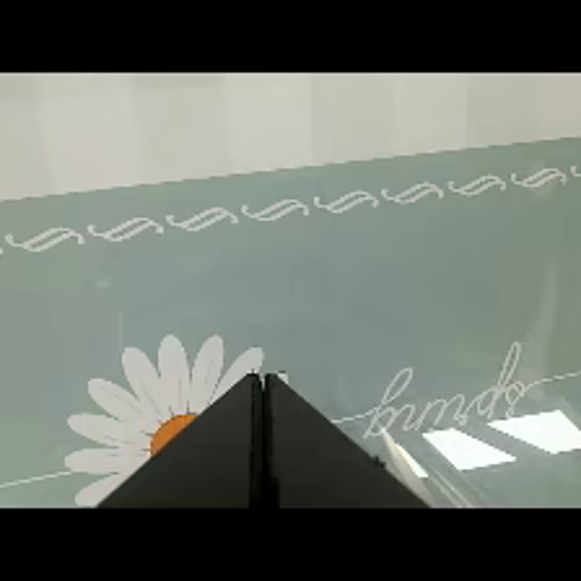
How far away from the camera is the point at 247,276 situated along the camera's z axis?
0.295m

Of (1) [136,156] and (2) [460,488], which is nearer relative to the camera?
(1) [136,156]

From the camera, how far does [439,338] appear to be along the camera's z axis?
12.93 inches

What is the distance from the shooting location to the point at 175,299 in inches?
11.40

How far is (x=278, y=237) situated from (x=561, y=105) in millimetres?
157

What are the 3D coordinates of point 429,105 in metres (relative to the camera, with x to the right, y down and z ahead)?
(0.075, -0.093, 0.295)

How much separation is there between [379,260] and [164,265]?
10.5 cm

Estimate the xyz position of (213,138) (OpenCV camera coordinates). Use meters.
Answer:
(-0.025, -0.072, 0.275)

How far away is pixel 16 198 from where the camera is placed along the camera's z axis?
262mm

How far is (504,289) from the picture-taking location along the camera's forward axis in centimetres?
33.0

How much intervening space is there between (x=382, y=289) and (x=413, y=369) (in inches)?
1.94

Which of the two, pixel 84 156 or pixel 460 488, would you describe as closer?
pixel 84 156

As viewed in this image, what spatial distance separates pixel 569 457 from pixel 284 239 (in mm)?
224

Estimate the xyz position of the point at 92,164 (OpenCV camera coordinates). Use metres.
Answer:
(-0.076, -0.058, 0.266)

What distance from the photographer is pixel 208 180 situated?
27.9 cm

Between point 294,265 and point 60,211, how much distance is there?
0.108 m

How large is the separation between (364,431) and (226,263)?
120mm

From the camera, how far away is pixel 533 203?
321mm

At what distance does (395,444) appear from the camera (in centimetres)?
34.0

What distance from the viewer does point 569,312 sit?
34.4 centimetres
